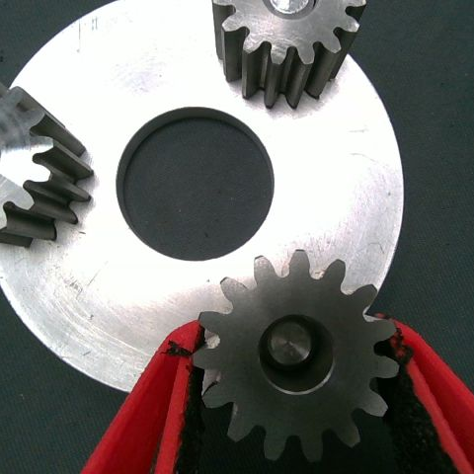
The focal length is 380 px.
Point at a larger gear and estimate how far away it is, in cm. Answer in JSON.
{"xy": [294, 357], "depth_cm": 8.5}
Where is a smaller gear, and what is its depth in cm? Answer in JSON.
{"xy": [9, 163], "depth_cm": 9.6}
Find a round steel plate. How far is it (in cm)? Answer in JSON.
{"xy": [97, 293], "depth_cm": 12.0}
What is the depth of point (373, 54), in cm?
14.2
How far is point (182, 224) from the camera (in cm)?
12.9
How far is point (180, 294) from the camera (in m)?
0.122
